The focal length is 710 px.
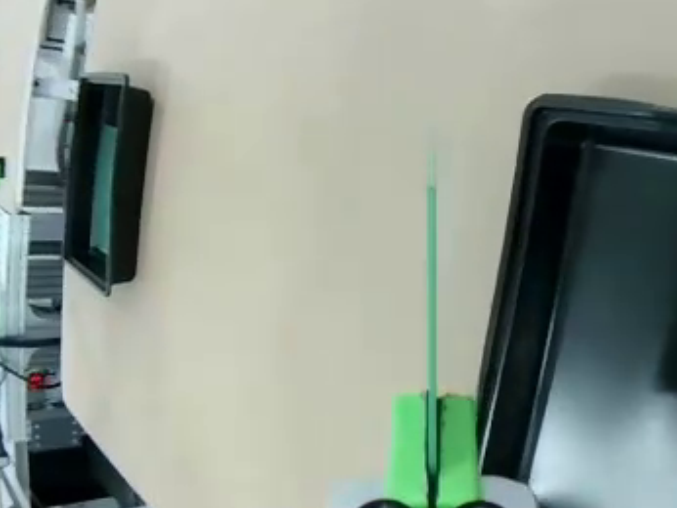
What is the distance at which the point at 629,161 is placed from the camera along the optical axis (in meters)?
0.25

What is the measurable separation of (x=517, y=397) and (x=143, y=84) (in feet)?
1.51

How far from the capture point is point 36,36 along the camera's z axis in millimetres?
1453

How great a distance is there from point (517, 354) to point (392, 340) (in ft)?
0.32

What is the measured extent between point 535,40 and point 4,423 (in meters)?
1.77

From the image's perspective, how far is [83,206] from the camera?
676 mm

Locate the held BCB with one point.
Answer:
(433, 268)

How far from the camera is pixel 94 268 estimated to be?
0.64 meters

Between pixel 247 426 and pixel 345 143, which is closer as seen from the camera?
pixel 345 143

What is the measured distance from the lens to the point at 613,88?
0.26m

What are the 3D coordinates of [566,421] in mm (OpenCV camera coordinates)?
(94, 70, 276)

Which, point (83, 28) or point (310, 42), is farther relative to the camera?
point (83, 28)

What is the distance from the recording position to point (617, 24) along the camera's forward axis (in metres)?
0.26

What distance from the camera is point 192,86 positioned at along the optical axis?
0.53m

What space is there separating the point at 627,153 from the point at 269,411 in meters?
0.29

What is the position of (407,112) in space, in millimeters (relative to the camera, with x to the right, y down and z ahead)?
(35, -72, 351)

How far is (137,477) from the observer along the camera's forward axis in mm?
619

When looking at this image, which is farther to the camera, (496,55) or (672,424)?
(496,55)
